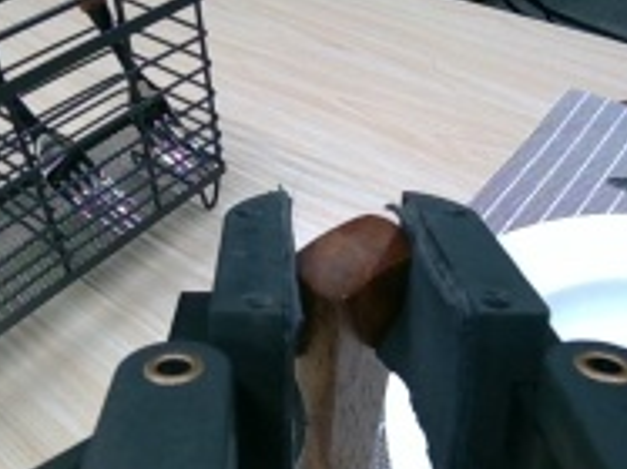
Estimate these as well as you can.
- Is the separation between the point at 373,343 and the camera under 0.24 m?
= Yes.
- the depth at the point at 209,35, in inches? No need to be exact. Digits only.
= 22
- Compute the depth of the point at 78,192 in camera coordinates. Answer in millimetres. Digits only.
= 360
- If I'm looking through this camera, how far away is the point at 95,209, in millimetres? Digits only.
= 368
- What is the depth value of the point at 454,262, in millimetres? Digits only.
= 88
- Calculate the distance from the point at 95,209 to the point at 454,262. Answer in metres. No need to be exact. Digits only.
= 0.31
